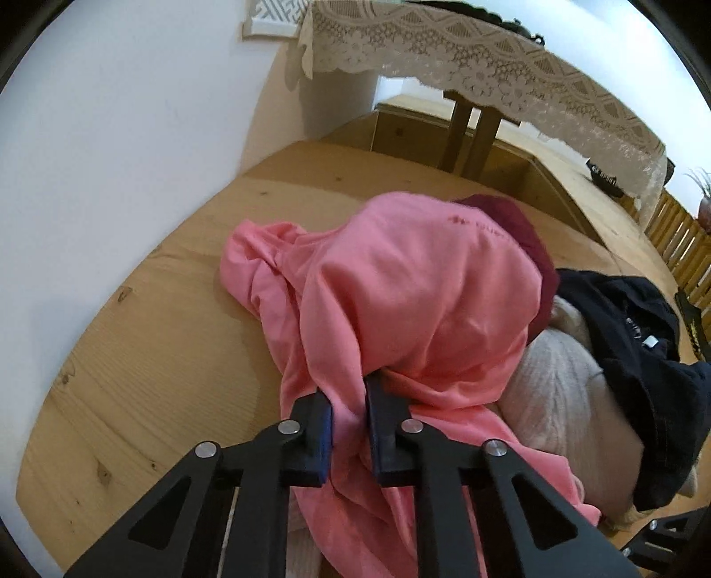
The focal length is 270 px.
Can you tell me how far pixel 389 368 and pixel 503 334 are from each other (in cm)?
5.7

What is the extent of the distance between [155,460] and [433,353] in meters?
0.192

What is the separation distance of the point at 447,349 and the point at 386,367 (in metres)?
0.029

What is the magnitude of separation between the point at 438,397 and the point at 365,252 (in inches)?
3.05

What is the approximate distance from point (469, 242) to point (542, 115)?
16.50 inches

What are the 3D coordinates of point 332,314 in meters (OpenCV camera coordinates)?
(-0.009, 0.007, 0.113)

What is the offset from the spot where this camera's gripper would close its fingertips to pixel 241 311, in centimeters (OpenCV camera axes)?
(-9.1, -2.3, 8.0)

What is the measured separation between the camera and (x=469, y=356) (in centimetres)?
11.7

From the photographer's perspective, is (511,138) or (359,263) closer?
(359,263)

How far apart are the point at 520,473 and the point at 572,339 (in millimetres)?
137

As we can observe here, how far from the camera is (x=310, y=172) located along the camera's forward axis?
374 millimetres

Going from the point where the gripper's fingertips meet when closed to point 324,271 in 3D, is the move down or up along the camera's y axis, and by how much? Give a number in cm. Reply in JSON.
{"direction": "up", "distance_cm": 4.6}

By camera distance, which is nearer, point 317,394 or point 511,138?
point 317,394

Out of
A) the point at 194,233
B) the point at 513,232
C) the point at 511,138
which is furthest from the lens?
the point at 511,138

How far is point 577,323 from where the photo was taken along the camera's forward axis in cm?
14.5

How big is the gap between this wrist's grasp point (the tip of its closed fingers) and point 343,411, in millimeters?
32

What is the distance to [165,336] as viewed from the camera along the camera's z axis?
18.6 cm

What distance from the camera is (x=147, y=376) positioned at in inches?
6.33

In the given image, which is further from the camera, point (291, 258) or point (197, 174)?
point (197, 174)

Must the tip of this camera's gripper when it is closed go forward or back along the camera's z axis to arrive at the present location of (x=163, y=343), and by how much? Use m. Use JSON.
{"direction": "forward", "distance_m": 0.051}

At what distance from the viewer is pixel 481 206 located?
18.9cm

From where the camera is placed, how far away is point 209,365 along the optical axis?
0.580 feet

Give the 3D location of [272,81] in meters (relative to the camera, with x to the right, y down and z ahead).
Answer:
(-0.127, -0.339, 0.311)

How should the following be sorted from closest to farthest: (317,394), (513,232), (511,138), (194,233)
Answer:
(317,394)
(513,232)
(194,233)
(511,138)

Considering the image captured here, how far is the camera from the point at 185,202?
276 mm

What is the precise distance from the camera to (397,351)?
0.382ft

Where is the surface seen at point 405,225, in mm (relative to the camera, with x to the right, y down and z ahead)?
(27, -37, 134)
